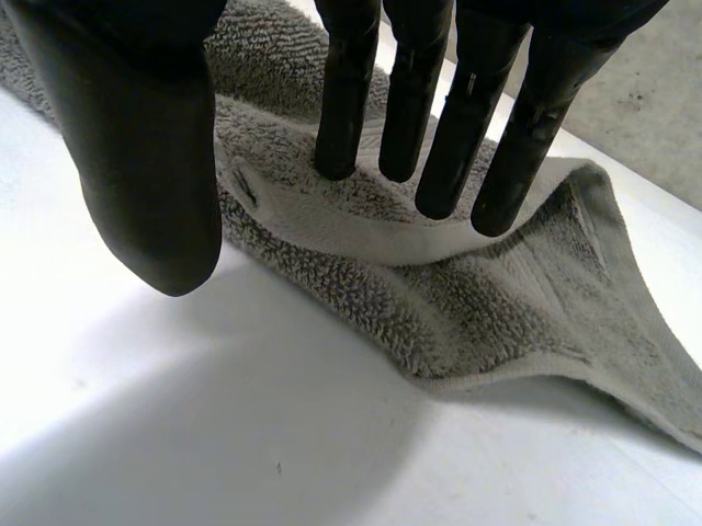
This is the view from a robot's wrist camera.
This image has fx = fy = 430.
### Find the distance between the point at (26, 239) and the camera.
About 123 mm.

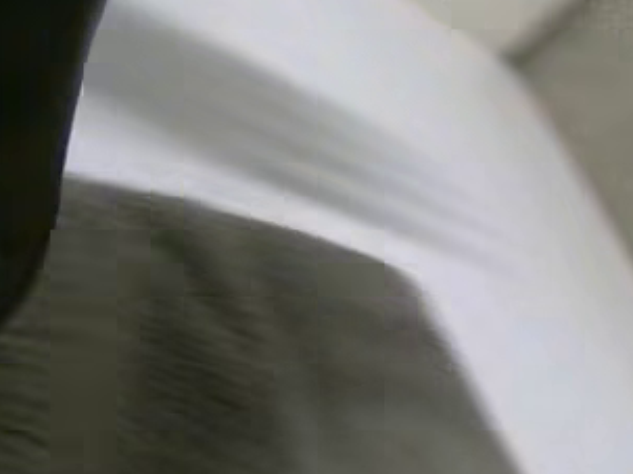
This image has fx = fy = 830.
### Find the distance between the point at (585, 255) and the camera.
About 675 mm.

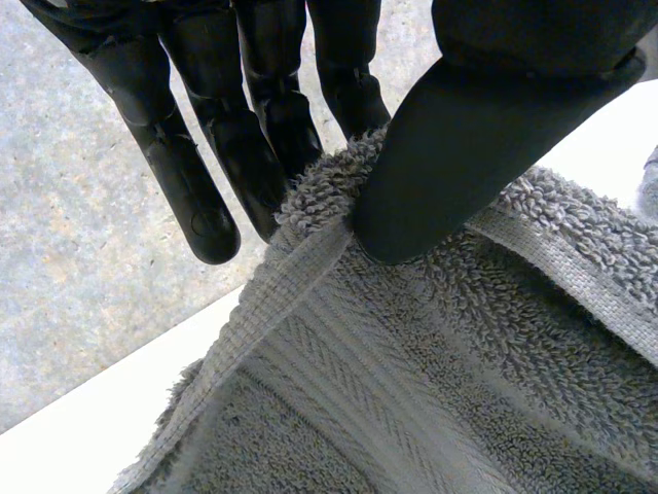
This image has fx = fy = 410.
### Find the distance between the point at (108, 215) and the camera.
About 538 mm.

